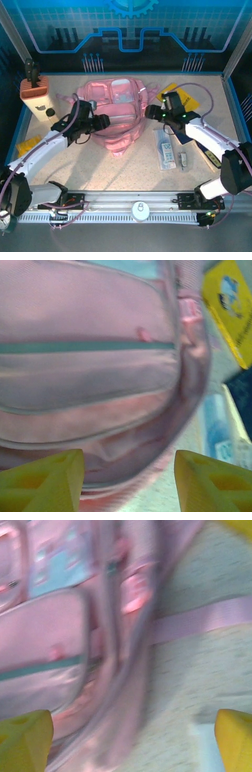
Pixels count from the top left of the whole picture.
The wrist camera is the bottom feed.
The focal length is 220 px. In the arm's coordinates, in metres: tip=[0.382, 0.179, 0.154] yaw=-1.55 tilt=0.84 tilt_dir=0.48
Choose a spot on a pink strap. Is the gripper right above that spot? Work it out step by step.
Pink strap: pixel (219, 615)
Going straight down, the gripper lands at: (197, 709)
Error right in the picture ≈ 0.031 m
Error up in the picture ≈ 0.090 m
Picture right, in the arm's axes = (cos(yaw), sin(yaw)) = (cos(-1.55), sin(-1.55)) = (0.021, -1.000)
Picture up, in the arm's axes = (-sin(yaw), cos(yaw)) = (1.000, 0.021)
Move = error right × picture right + error up × picture up = 0.031 × (0.021, -1.000) + 0.090 × (1.000, 0.021) = (0.091, -0.029) m
Goal = tip + move = (0.382, 0.179) + (0.091, -0.029) = (0.473, 0.150) m
Distance to move = √(0.091² + (-0.029)²) = 0.096 m
Lined up (within 0.02 m)? 0.096 ≥ 0.02, so no
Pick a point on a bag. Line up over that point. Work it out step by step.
Bag: pixel (34, 644)
Going straight down, the gripper lands at: (197, 709)
Error right in the picture ≈ -0.168 m
Error up in the picture ≈ 0.073 m
Picture right, in the arm's axes = (cos(yaw), sin(yaw)) = (cos(-1.55), sin(-1.55)) = (0.021, -1.000)
Picture up, in the arm's axes = (-sin(yaw), cos(yaw)) = (1.000, 0.021)
Move = error right × picture right + error up × picture up = -0.168 × (0.021, -1.000) + 0.073 × (1.000, 0.021) = (0.069, 0.170) m
Goal = tip + move = (0.382, 0.179) + (0.069, 0.170) = (0.451, 0.349) m
Distance to move = √(0.069² + 0.170²) = 0.183 m
Lined up to begin with (within 0.02 m)? 0.183 ≥ 0.02, so no
